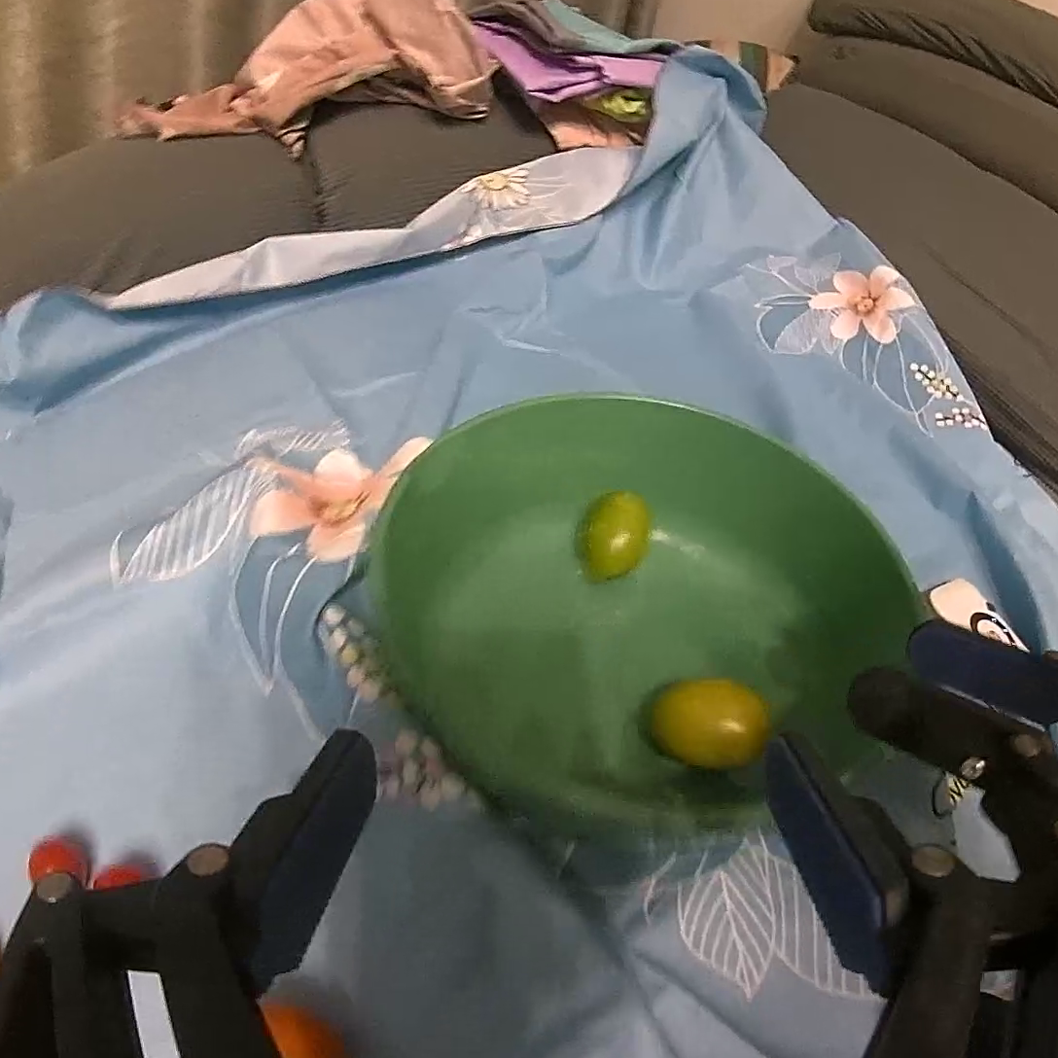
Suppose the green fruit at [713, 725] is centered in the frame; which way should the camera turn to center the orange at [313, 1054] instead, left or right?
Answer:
left
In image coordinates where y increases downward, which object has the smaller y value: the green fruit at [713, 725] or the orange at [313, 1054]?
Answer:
the green fruit
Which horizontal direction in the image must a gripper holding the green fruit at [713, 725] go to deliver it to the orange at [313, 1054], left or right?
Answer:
left
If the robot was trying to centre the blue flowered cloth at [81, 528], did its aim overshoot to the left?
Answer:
no
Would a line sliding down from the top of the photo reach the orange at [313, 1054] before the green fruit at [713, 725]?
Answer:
no
